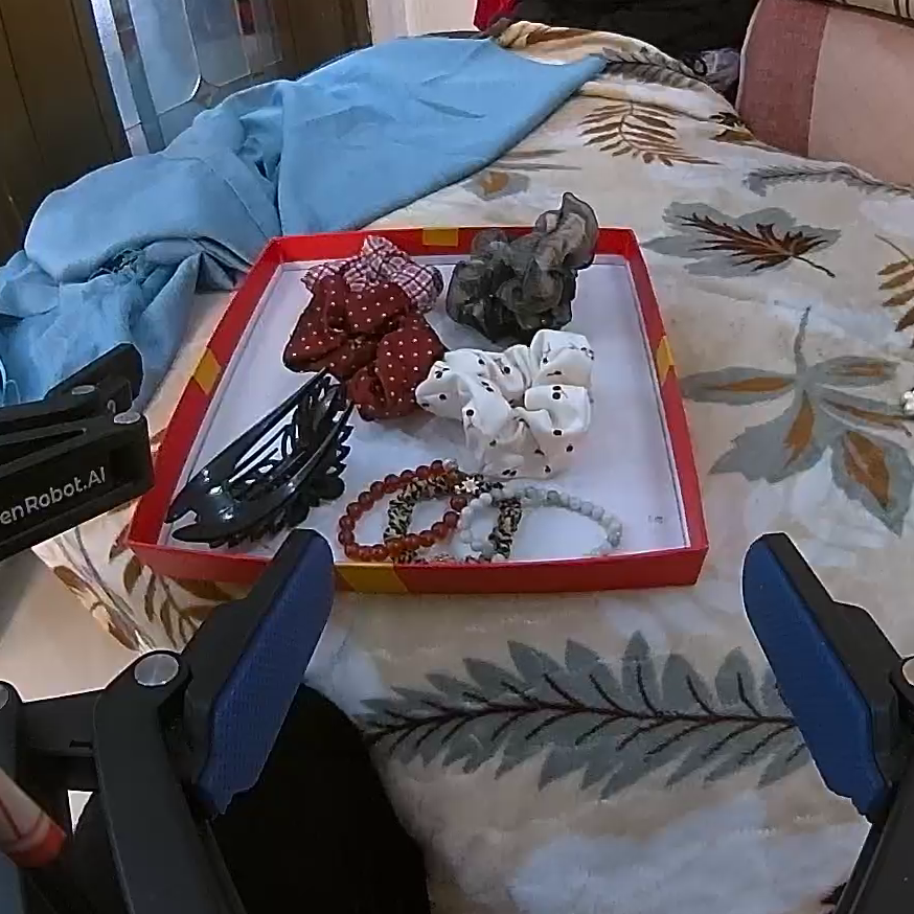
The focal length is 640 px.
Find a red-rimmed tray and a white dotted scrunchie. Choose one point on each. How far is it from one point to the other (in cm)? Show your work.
Red-rimmed tray: at (633, 464), depth ≈ 31.5 cm
White dotted scrunchie: at (510, 417), depth ≈ 28.8 cm
Gap in the image plane ≈ 6.5 cm
Depth gap = 31.5 - 28.8 = 2.7 cm
Straight-line distance = √(gap in the image plane² + depth gap²) = √(6.5² + 2.7²) = 7.0 cm
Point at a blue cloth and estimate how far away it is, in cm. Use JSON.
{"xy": [330, 147], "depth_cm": 58.0}
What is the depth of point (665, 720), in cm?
22.2
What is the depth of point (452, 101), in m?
0.695
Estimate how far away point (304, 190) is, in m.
0.508
